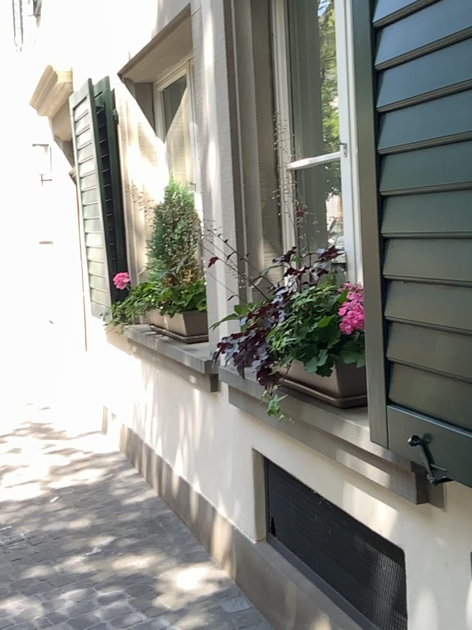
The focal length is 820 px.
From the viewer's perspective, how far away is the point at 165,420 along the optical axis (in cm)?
440

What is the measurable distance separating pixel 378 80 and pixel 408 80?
12 cm

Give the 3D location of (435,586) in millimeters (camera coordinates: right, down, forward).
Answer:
(476, 643, 1988)

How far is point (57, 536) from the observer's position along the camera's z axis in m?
4.15

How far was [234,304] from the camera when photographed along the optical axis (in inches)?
113

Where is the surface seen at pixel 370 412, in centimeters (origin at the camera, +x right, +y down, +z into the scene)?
(33, 24, 201)

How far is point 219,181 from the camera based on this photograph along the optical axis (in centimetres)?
322

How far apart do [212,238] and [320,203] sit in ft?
1.73

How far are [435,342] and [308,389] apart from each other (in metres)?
0.68

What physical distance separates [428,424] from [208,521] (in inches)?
88.3

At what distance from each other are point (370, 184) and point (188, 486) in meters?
2.49

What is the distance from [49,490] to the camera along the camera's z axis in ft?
16.2

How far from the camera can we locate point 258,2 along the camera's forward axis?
3.07 metres

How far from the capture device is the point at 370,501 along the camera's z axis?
227cm

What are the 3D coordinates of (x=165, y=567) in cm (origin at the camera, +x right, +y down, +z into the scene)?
(-30, 107, 363)

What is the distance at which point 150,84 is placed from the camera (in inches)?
186

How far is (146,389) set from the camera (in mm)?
4922
